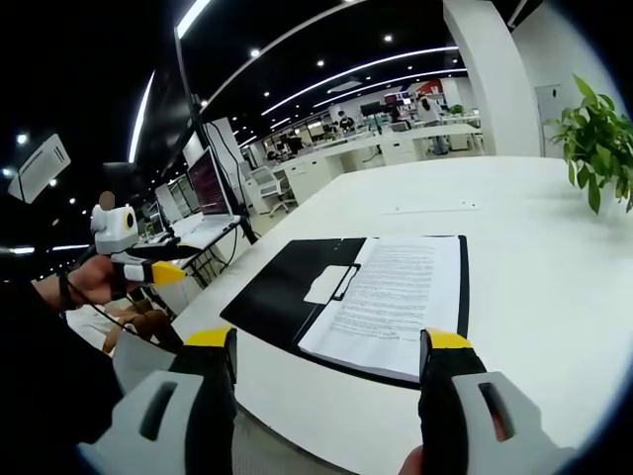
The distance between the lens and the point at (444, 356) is nine centimetres.
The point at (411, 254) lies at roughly thirty-eight centimetres from the camera.
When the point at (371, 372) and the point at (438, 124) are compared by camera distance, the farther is the point at (438, 124).
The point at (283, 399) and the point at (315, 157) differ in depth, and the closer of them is the point at (283, 399).
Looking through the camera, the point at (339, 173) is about two hundred ninety-five centimetres away.
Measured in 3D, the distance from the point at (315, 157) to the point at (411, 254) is two hundred sixty-four centimetres.
